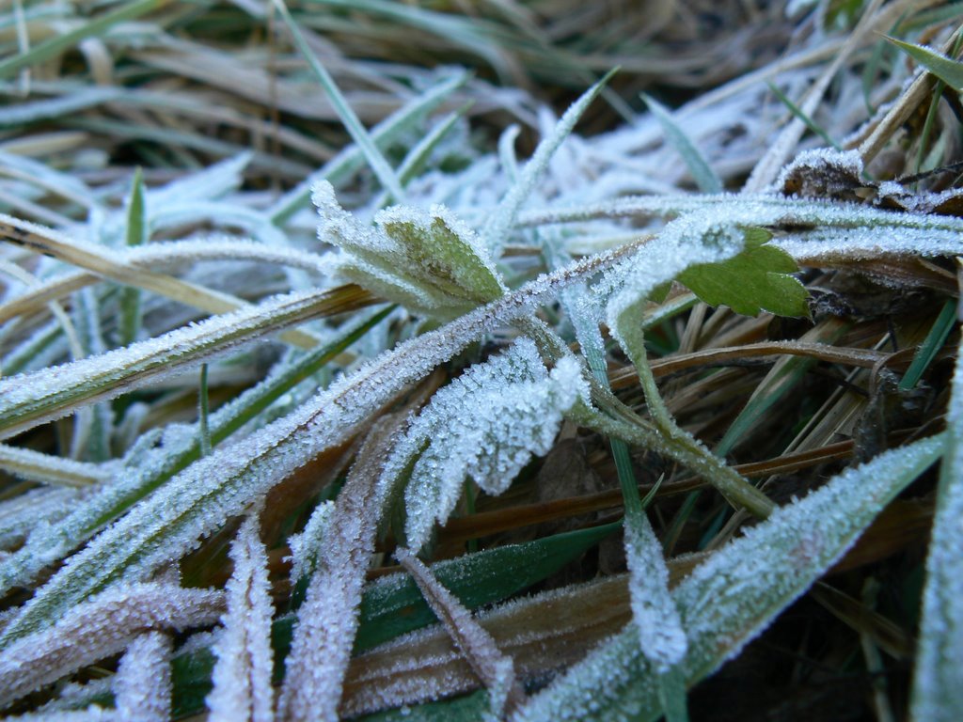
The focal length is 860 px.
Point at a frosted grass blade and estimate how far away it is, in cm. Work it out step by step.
Pixel: (535, 172)
Opposite edges: (485, 243), (612, 70)
Apparent size = √((612 - 485)² + (243 - 70)²) = 215 px
True size ≈ 3.4 cm
Distance from the camera = focal length · true size / apparent size = 860 · 3.4 / 215 = 13.6 cm
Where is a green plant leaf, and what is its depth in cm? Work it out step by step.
Pixel: (751, 280)
Opposite edges: (680, 274), (804, 287)
Apparent size = √((804 - 680)² + (287 - 274)²) = 125 px
True size ≈ 1.5 cm
Distance from the camera = focal length · true size / apparent size = 860 · 1.5 / 125 = 10.3 cm
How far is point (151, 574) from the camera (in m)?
0.105
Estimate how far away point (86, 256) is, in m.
0.136
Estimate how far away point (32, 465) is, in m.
0.125
